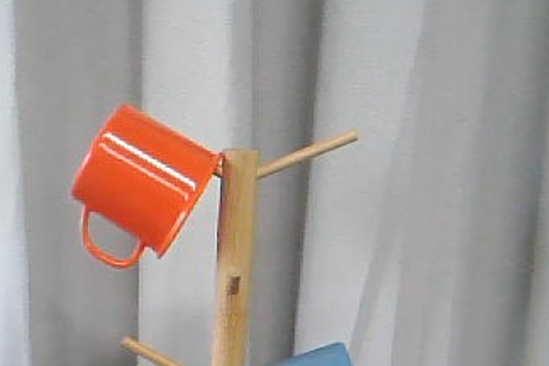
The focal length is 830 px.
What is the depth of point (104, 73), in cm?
67.6
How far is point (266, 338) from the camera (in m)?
0.708
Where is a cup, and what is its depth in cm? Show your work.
Pixel: (144, 173)
Edges: (83, 164), (184, 220)
Size in the image = √((184 - 83)² + (220 - 164)²) = 115 px
True size ≈ 6.7 cm
Depth = focal length · true size / size in the image = 830 · 6.7 / 115 = 48.4 cm
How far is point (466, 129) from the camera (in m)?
0.613
